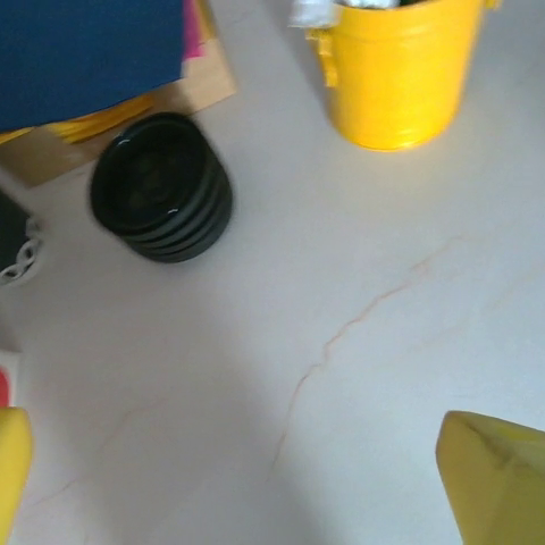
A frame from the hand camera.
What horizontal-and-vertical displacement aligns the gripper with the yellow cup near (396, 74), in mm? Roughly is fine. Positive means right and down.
+89, -60

